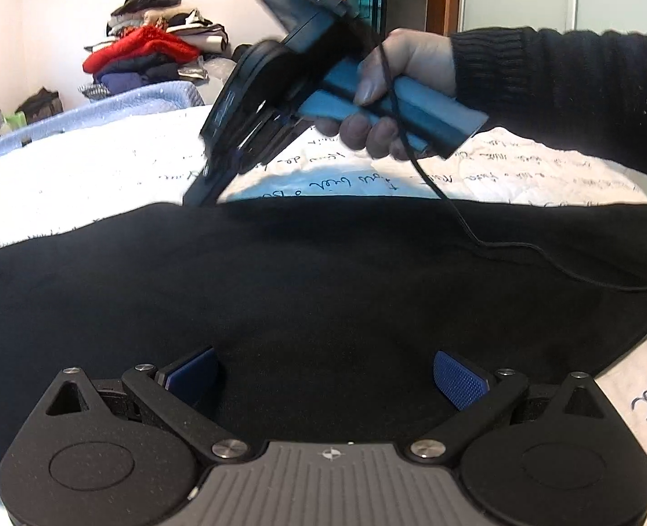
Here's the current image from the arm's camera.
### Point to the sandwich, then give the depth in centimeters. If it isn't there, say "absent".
absent

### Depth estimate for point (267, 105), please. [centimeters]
19 cm

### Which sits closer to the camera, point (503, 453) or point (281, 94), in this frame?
point (503, 453)

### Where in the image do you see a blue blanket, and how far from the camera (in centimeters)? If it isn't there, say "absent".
(130, 103), 91 cm

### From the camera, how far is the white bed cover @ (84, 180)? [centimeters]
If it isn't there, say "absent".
32 cm

